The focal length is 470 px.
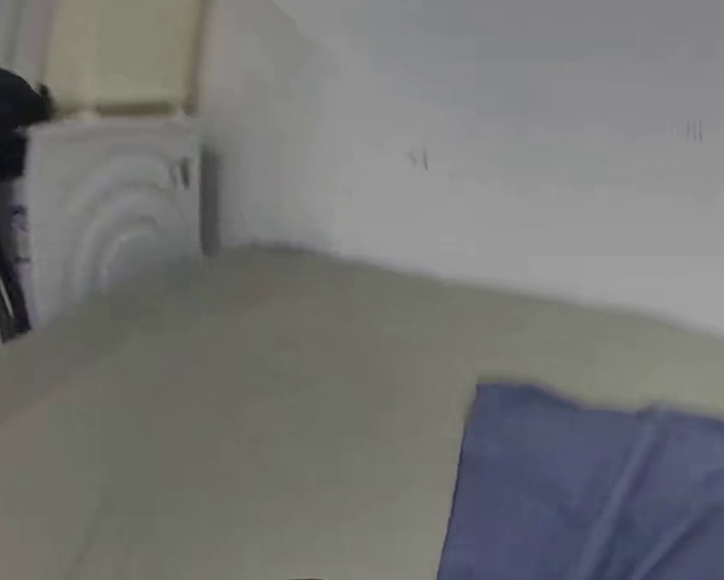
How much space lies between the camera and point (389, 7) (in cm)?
113.1

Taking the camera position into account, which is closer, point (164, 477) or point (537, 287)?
point (164, 477)

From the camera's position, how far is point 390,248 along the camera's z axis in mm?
1260

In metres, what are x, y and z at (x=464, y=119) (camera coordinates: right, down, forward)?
(0.225, -0.421, 1.116)

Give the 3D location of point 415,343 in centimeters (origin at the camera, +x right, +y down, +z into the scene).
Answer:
(8.0, 7.9, 71.3)

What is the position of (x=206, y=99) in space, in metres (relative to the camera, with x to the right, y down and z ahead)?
(-0.509, -0.588, 1.405)

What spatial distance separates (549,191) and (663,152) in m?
0.293

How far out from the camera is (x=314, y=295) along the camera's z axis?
0.925 meters

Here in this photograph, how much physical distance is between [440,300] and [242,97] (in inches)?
34.88

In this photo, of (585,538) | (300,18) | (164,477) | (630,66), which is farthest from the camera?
(300,18)

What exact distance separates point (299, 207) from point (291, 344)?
73.1 centimetres

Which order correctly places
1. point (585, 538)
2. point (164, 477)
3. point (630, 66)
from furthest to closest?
point (630, 66) > point (164, 477) > point (585, 538)

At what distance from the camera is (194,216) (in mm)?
1308

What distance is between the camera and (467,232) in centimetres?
116.8

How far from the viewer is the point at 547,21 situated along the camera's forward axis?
0.985m

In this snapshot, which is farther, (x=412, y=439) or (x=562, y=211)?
(x=562, y=211)

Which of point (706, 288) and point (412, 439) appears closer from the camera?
point (412, 439)

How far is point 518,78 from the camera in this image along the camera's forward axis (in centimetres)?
104.2

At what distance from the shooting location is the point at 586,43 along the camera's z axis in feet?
3.143

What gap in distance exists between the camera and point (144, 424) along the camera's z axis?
0.480m

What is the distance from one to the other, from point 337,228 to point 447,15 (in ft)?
2.024

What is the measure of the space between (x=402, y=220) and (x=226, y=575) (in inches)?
40.33

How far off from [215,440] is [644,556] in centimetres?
41.3
